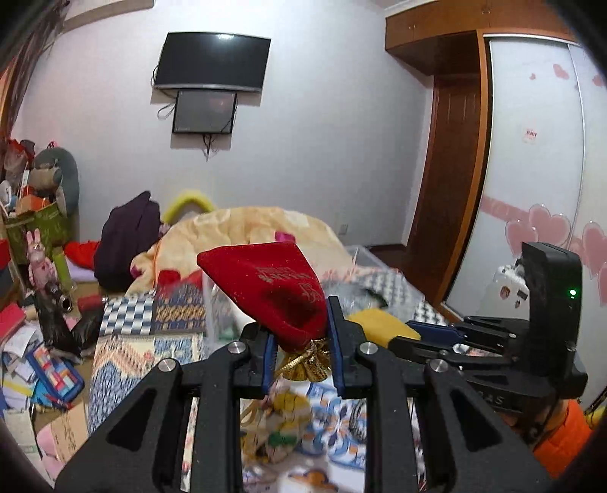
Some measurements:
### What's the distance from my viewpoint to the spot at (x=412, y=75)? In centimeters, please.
Somewhere near 173 cm.

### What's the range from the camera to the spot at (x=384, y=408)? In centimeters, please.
I'd estimate 5 cm.

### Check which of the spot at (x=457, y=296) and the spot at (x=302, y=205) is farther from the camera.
The more distant is the spot at (x=302, y=205).

